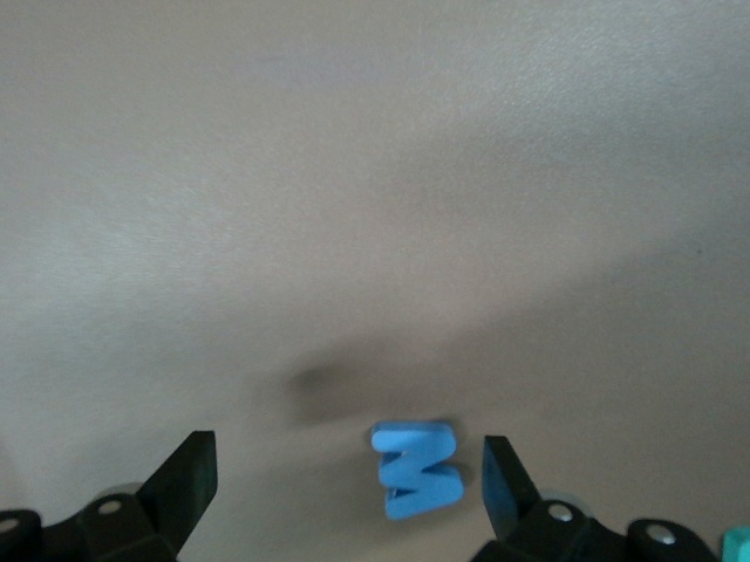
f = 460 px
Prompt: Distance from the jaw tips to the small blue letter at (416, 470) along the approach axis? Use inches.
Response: 0.4 in

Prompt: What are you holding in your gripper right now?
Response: I'm not holding anything; my jaws are open.

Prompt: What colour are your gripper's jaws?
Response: My gripper's jaws are black.

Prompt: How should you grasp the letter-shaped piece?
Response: Grip it gently by opposite sides

